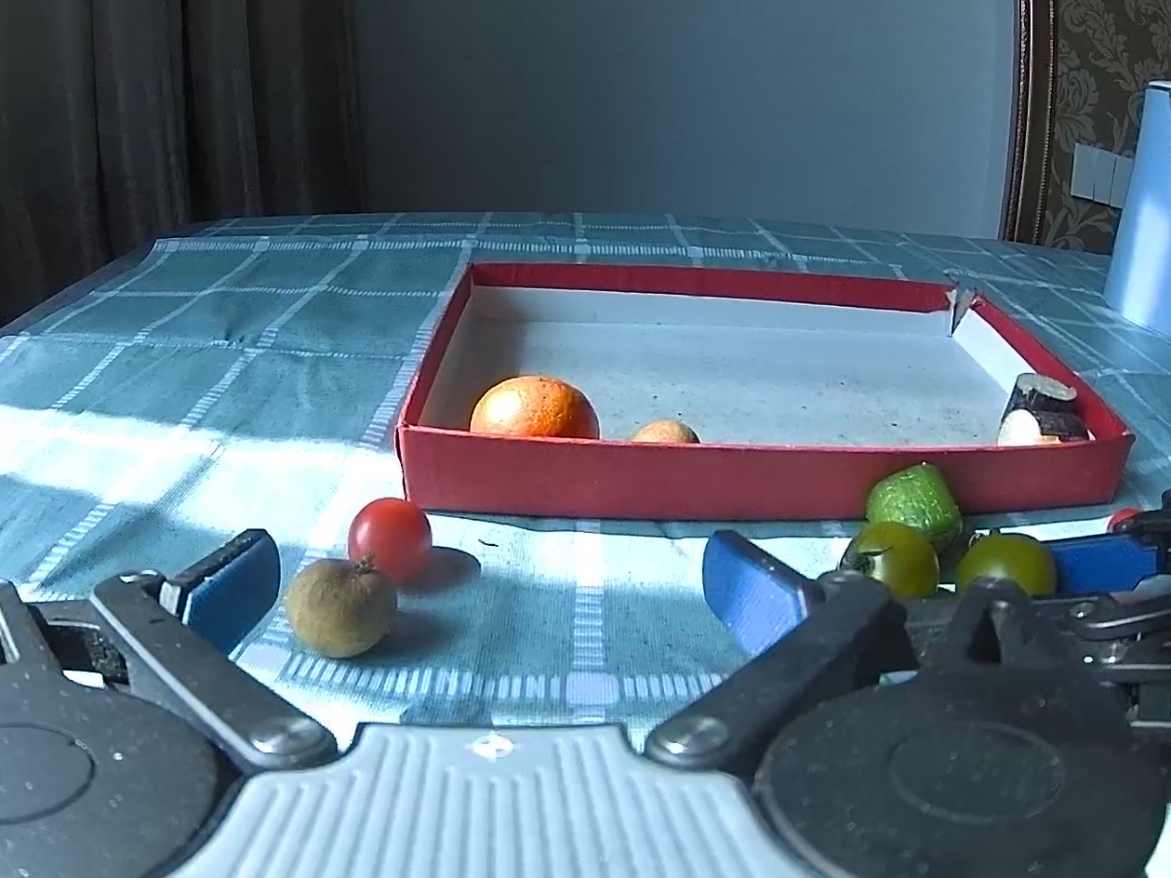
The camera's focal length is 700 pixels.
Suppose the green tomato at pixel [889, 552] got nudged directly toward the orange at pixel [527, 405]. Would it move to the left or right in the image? left
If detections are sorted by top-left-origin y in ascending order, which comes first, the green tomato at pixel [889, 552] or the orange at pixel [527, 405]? the orange
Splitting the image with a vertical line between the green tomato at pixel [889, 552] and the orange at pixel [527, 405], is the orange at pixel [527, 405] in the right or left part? left
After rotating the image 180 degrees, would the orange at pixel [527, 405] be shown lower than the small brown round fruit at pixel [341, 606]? yes
